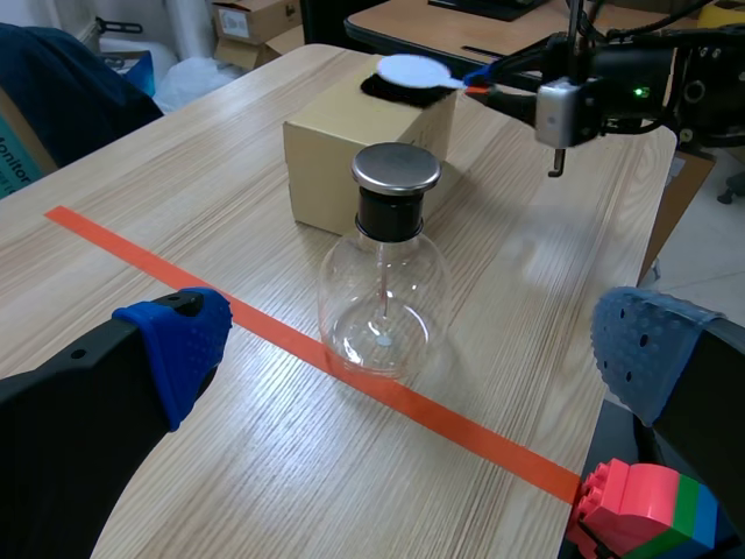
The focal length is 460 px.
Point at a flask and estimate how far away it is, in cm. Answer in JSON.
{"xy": [384, 282], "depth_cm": 28.6}
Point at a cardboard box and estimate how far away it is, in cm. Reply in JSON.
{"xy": [342, 121], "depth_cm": 37.5}
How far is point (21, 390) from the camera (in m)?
0.060
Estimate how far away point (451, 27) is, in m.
0.827
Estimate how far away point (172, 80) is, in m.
2.114
